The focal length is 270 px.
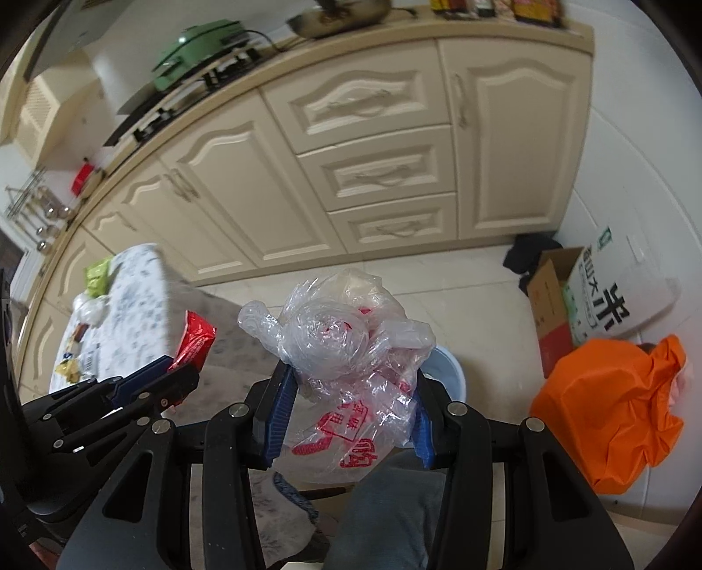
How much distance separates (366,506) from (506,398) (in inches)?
23.90

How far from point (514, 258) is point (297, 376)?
970 millimetres

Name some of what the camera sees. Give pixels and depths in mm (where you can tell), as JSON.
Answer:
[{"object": "blue bin", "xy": [448, 373]}, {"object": "clear plastic bag", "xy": [351, 351]}, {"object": "cardboard box", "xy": [553, 303], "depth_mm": 583}, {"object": "red wrapper", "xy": [195, 342], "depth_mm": 155}]

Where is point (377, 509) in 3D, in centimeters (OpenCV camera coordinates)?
(4.1, 27.6, 25.3)

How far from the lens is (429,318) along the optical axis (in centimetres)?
87.0

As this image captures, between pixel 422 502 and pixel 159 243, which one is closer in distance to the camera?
pixel 422 502

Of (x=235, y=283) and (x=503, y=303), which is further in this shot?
(x=235, y=283)

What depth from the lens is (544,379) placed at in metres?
0.63

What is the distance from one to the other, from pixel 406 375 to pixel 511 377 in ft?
2.61

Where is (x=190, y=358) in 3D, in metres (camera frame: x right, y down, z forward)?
(-0.099, 0.045, 0.150)

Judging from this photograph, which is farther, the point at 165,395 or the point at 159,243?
the point at 159,243

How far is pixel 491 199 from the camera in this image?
0.70 metres

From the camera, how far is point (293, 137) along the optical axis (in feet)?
1.95

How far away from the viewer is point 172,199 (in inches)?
30.34

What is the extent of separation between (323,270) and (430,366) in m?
0.60

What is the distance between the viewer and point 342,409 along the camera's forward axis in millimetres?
97

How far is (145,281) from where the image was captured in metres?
0.27

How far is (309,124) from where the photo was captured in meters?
0.56
